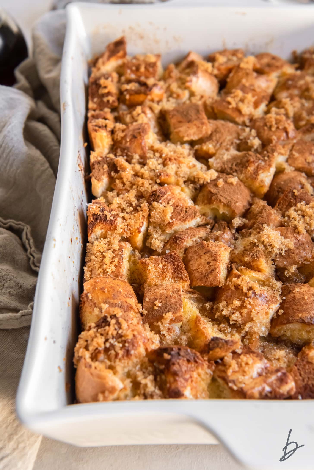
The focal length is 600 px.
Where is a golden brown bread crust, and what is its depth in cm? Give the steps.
Location: (181, 372)
Edges: (150, 352), (207, 389)
Size in the image = sqrt((207 - 150)^2 + (389 - 352)^2) = 68 px
Actual size ≈ 3.6 cm
Distance from the camera = focal length * actual size / size in the image = 600 * 3.6 / 68 = 31.8 cm
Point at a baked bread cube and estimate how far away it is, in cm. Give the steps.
Location: (110, 358)
Edges: (88, 401), (129, 319)
Size in the image = sqrt((129 - 88)^2 + (401 - 319)^2) = 92 px
Actual size ≈ 4.8 cm
Distance from the camera = focal length * actual size / size in the image = 600 * 4.8 / 92 = 31.3 cm
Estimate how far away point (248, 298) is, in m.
0.344
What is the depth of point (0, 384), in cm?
37.4
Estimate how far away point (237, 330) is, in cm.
34.4
